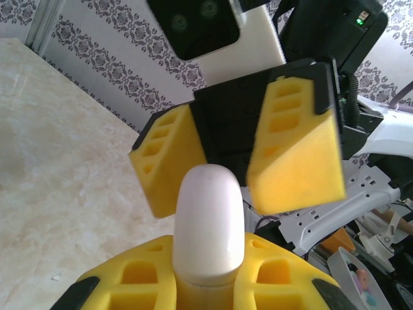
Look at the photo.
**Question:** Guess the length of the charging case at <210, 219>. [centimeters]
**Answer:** about 3.5 centimeters

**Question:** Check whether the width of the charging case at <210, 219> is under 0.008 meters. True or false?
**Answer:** false

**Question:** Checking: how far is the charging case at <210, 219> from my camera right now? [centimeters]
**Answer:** about 6.8 centimeters

